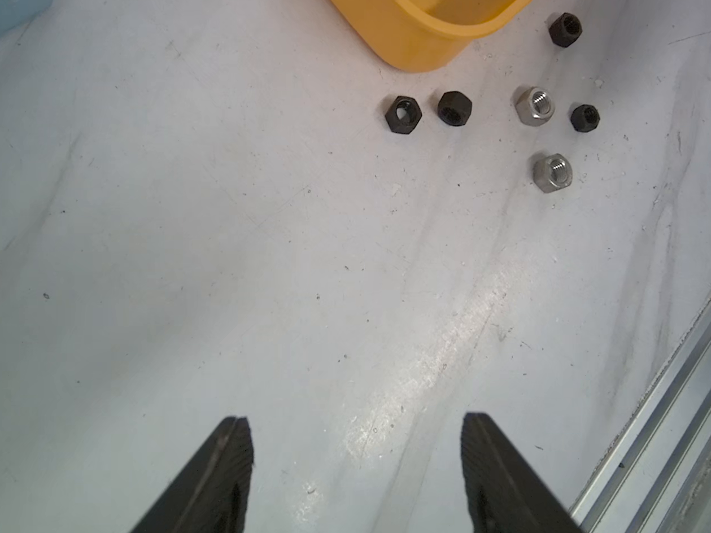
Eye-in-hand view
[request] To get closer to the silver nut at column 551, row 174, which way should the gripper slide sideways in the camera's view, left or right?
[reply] right
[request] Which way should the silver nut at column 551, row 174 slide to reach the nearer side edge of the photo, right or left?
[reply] right
